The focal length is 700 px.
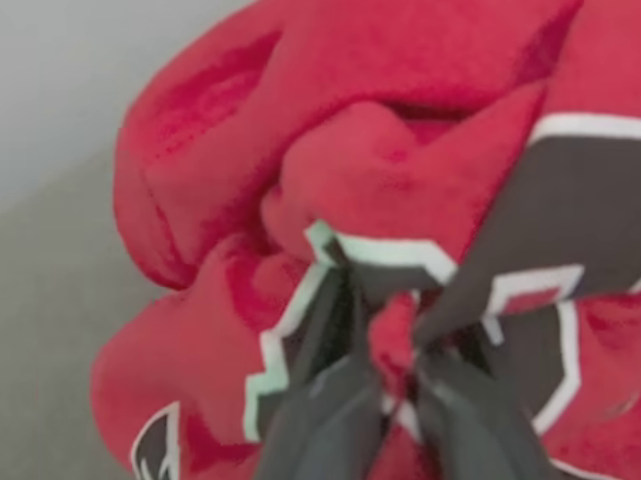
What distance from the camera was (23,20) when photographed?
1.515 feet

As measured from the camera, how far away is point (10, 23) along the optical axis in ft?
1.502

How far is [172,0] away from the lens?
50.8cm

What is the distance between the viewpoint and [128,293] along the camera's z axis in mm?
370

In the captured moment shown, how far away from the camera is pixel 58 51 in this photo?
1.619 ft
